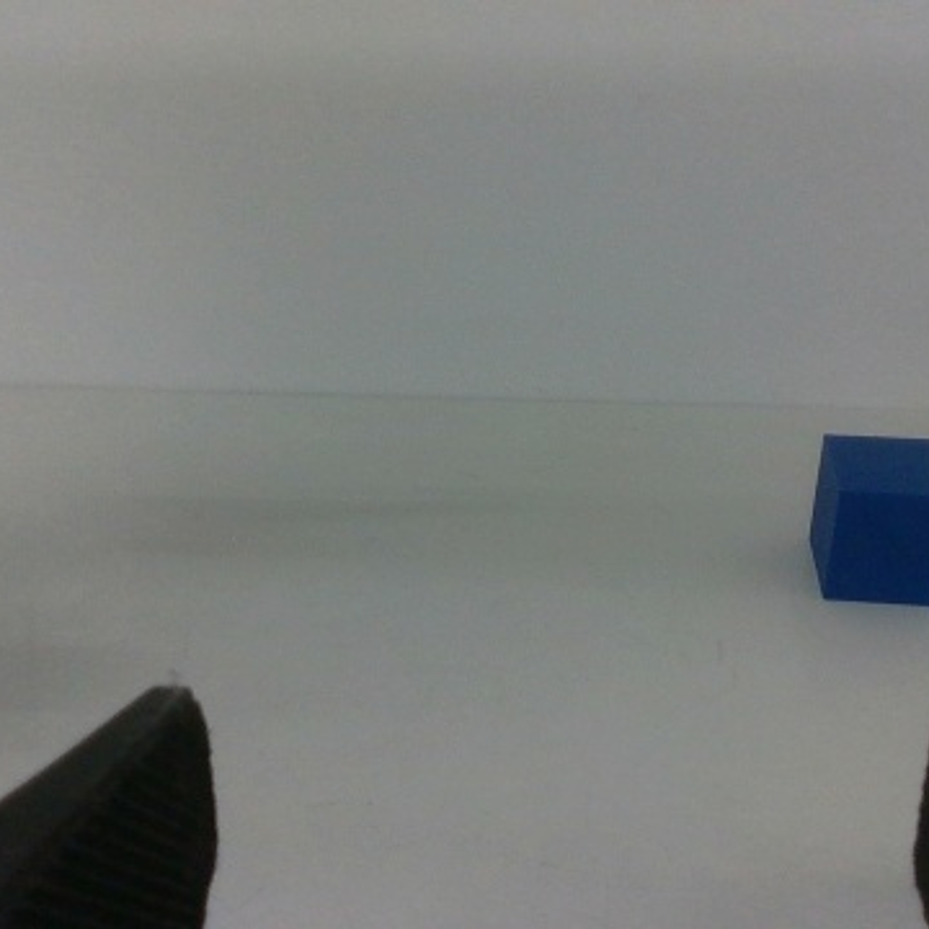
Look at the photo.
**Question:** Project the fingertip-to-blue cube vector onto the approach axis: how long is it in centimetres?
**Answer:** 32.0cm

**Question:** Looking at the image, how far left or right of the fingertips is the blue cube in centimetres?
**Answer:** right by 14.1cm

